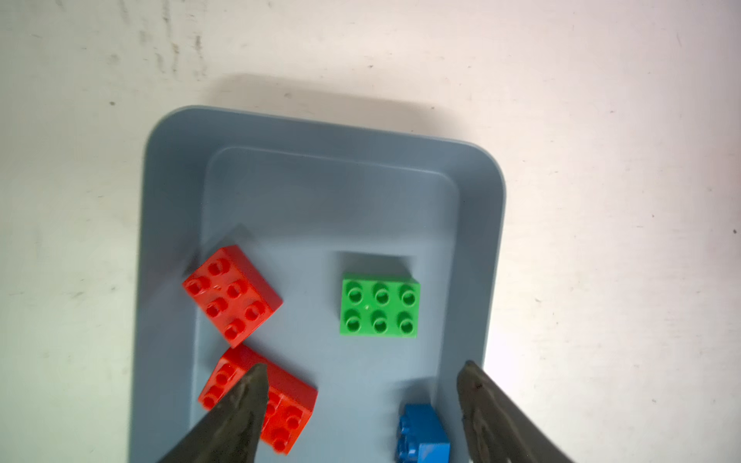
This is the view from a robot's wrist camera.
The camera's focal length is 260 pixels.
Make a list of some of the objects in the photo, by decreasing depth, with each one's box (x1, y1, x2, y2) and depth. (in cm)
- gray plastic bin: [130, 108, 504, 463], 17.3 cm
- green toy brick: [340, 274, 420, 338], 15.9 cm
- blue toy brick: [397, 404, 450, 463], 15.8 cm
- red toy brick: [199, 345, 318, 455], 15.8 cm
- red toy brick: [183, 245, 283, 347], 15.2 cm

